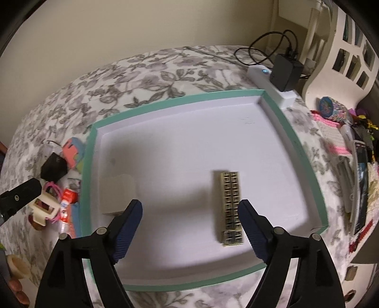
Query: What's the range from the camera to the pale block at (118, 196)?
Result: I'd say 14.0 cm.
Query: Is it the surface at (181, 63) or the surface at (219, 151) that's farther from the camera?
Result: the surface at (181, 63)
Query: What's the camera depth reading for the gold blister strip at (231, 205)?
Result: I'd estimate 13.9 cm.
Query: Between the teal-rimmed white tray at (301, 151) and the surface at (80, 218), which is at greater depth?
Result: The teal-rimmed white tray at (301, 151) is further.
Query: What depth does the camera see the surface at (178, 270) at?
Result: Its depth is about 12.7 cm.
Query: How far would I have to move to get from the teal-rimmed white tray at (301, 151) to the gold blister strip at (231, 205) in a straight line?
Result: Just about 12.3 cm.
